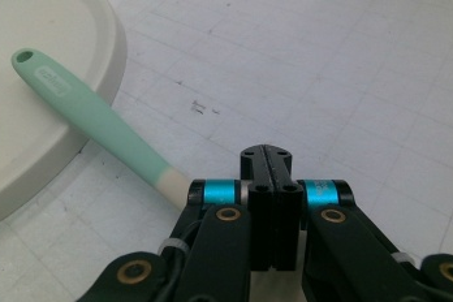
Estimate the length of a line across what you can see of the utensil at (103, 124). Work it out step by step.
Actual span ≈ 1.5 cm
Edge pixels: (91, 139), (114, 112)
Span in the image = √((114 − 91)² + (139 − 112)²) = 35 px
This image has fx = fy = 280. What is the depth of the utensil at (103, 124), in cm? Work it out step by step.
Distance = focal length × actual span / span in the image = 280 × 1.5 / 35 = 12.0 cm
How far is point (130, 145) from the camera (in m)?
0.117
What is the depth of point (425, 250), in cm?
9.8
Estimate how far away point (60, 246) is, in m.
0.111
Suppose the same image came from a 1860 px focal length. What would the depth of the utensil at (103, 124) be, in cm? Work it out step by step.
Distance = focal length × actual span / span in the image = 1860 × 1.5 / 35 = 79.7 cm
